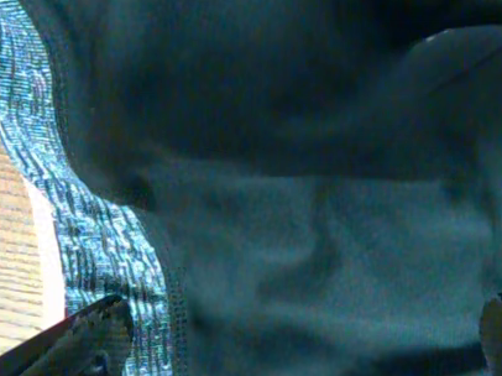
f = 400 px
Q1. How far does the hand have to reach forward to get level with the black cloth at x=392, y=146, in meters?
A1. 0.065 m

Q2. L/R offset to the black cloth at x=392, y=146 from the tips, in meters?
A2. Right: 0.031 m

